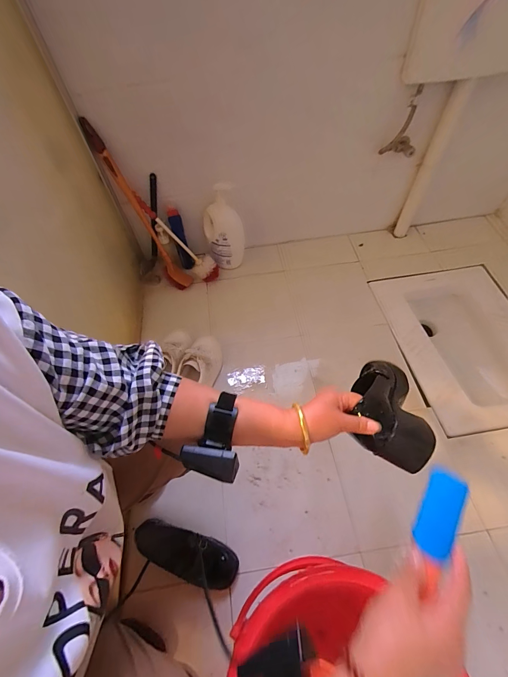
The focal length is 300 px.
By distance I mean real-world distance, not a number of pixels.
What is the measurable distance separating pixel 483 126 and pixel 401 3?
471 millimetres

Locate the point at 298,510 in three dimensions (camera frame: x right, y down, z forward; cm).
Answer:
(11.0, 42.6, 74.6)

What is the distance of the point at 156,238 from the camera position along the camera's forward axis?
105.2 centimetres

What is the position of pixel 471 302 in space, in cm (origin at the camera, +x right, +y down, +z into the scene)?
(79.9, -13.4, 111.0)

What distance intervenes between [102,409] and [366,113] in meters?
1.05

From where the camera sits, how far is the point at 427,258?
1.19 m

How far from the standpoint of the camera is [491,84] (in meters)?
0.83

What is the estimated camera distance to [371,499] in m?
0.74

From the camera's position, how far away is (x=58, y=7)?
0.62 meters

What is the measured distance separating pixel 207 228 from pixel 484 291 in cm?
103.0

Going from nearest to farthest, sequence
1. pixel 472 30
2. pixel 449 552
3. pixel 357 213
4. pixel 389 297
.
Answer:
pixel 449 552 < pixel 472 30 < pixel 389 297 < pixel 357 213

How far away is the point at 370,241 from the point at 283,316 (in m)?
0.53

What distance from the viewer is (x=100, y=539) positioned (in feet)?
1.02

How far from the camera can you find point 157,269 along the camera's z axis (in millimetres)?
1176

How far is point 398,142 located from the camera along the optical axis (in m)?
0.93

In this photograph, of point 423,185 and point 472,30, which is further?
point 423,185

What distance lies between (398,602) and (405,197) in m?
1.26

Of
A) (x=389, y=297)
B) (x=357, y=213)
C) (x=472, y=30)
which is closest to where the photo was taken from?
(x=472, y=30)

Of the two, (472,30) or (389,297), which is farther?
(389,297)

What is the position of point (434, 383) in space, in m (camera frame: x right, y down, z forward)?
(0.547, 0.135, 0.914)

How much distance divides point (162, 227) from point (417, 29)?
859 mm

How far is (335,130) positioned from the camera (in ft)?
3.00
